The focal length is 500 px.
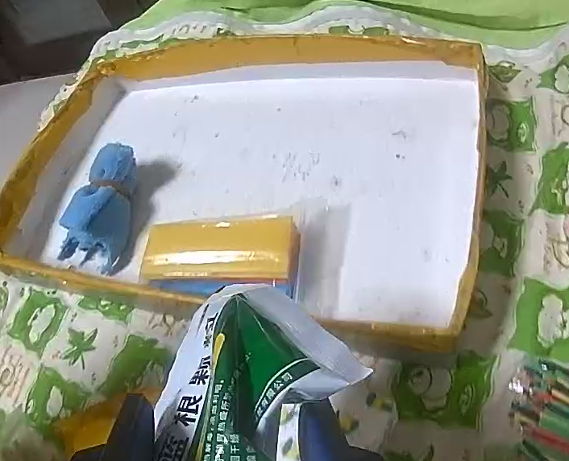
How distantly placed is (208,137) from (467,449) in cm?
25.0

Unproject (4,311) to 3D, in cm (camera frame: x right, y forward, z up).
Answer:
(-19.1, 29.7, -5.3)

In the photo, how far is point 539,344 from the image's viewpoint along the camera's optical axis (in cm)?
19.6

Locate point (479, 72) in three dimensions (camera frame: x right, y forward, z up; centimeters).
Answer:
(11.0, 25.2, 8.9)

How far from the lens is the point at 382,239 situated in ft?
0.819

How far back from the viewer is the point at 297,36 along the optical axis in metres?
0.307

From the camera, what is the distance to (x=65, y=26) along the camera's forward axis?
1.479 meters

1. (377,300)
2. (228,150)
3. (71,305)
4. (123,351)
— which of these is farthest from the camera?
(228,150)

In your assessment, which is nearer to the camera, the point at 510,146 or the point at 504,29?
the point at 510,146

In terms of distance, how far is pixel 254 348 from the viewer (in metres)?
0.113

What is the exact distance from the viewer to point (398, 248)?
0.244 m

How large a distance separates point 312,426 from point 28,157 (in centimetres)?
31.1

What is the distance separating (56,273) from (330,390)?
0.186m

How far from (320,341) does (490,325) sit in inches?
5.11

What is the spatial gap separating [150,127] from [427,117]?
20.1 centimetres

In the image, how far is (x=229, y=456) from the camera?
0.099 m

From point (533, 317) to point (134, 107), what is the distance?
322mm

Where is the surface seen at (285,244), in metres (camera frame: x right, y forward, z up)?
(0.001, 0.238, -0.007)

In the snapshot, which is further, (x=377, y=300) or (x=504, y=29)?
(x=504, y=29)

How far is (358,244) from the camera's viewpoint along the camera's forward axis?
0.827 ft

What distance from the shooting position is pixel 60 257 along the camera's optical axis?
0.303m

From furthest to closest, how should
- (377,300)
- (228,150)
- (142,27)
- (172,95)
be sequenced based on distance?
(142,27), (172,95), (228,150), (377,300)

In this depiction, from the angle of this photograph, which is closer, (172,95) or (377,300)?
(377,300)
